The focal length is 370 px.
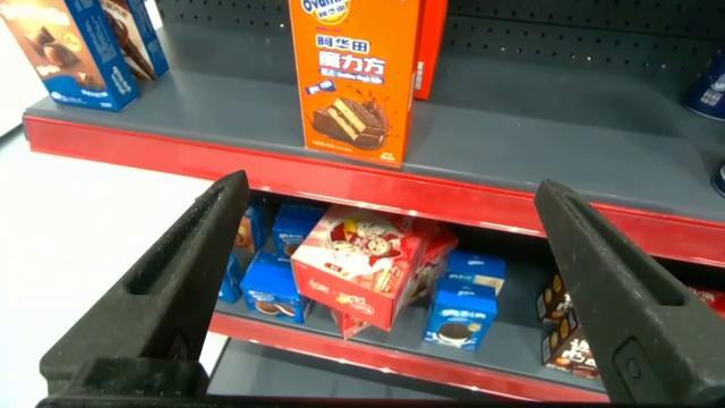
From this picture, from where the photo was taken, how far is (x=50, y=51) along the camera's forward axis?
1.264ft

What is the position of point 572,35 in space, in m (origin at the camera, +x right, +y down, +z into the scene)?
(0.294, -0.244, 0.510)

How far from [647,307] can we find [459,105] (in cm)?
40.9

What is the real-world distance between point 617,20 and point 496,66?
0.522 ft

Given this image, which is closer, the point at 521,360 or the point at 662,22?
the point at 662,22

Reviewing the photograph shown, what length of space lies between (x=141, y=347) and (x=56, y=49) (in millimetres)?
464

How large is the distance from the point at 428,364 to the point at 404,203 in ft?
1.346

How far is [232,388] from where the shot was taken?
3.365ft

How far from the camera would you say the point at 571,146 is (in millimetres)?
400

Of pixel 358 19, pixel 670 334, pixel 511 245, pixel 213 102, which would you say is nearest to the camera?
pixel 670 334

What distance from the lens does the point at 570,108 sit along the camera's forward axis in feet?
1.505

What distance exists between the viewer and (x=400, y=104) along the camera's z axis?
307mm

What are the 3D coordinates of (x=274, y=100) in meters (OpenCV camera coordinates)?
(-0.104, -0.133, 0.445)

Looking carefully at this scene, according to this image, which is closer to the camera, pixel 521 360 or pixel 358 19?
pixel 358 19

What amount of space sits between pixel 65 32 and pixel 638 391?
507 mm

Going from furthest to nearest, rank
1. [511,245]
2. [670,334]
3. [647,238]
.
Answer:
[511,245]
[647,238]
[670,334]

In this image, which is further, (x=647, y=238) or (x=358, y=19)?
(x=647, y=238)

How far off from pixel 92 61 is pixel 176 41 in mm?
209

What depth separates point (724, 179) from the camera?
1.174ft

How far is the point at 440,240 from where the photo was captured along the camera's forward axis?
2.077ft

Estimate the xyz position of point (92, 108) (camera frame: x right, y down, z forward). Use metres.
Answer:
(-0.318, -0.121, 0.433)

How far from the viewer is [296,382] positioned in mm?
1057

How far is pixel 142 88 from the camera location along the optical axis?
1.525ft
